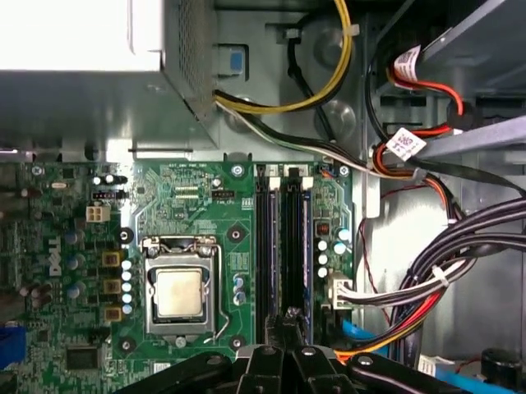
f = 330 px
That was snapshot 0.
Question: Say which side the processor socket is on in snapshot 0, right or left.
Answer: left

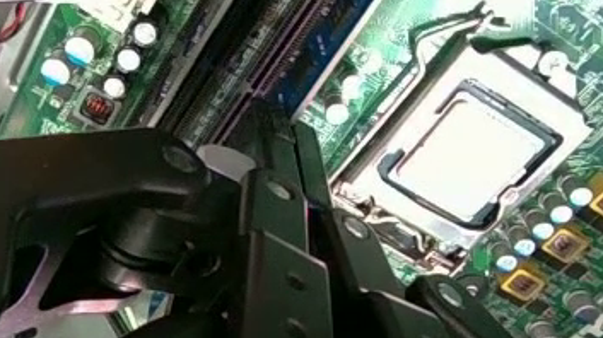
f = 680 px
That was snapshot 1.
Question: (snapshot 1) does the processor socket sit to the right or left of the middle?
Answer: right

